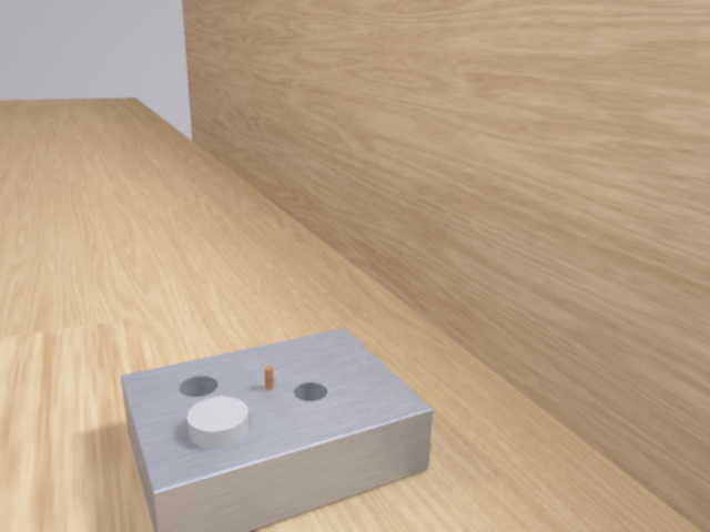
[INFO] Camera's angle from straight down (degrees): 69
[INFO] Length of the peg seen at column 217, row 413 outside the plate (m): 0.008
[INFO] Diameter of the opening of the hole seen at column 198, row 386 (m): 0.018
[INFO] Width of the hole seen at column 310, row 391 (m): 0.015
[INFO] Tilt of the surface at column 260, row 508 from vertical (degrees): 0
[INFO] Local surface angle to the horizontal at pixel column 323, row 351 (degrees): 0
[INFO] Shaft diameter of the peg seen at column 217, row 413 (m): 0.024
